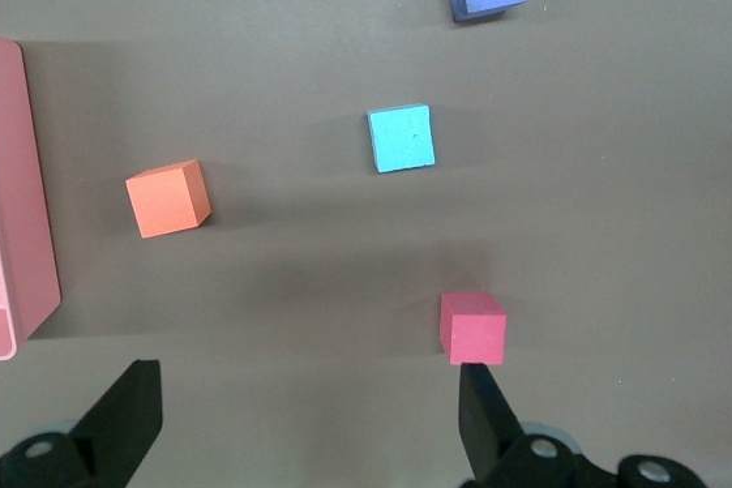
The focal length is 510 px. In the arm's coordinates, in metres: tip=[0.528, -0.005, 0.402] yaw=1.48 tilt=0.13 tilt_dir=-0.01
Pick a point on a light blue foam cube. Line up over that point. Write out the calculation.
Light blue foam cube: pixel (399, 131)
Where the gripper would land: (331, 160)
Gap right in the picture ≈ 0.070 m
Gap up in the picture ≈ 0.038 m
Picture right, in the arm's axes = (cos(yaw), sin(yaw)) = (cos(1.48), sin(1.48)) = (0.091, 0.996)
Picture up, in the arm's axes = (-sin(yaw), cos(yaw)) = (-0.996, 0.091)
Move = gap right × picture right + gap up × picture up = 0.070 × (0.091, 0.996) + 0.038 × (-0.996, 0.091) = (-0.031, 0.073) m
Goal = tip + move = (0.528, -0.005) + (-0.031, 0.073) = (0.497, 0.068) m
Distance to move = √((-0.031)² + 0.073²) = 0.079 m
Already lined up (within 0.02 m)? 0.079 ≥ 0.02, so no
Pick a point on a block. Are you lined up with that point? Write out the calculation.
Block: pixel (167, 196)
Where the gripper would land: (331, 160)
Gap right in the picture ≈ -0.165 m
Gap up in the picture ≈ -0.021 m
Picture right, in the arm's axes = (cos(yaw), sin(yaw)) = (cos(1.48), sin(1.48)) = (0.091, 0.996)
Picture up, in the arm's axes = (-sin(yaw), cos(yaw)) = (-0.996, 0.091)
Move = gap right × picture right + gap up × picture up = -0.165 × (0.091, 0.996) + (-0.021) × (-0.996, 0.091) = (0.006, -0.166) m
Goal = tip + move = (0.528, -0.005) + (0.006, -0.166) = (0.534, -0.171) m
Distance to move = √(0.006² + (-0.166)²) = 0.166 m
Lined up (within 0.02 m)? 0.166 ≥ 0.02, so no
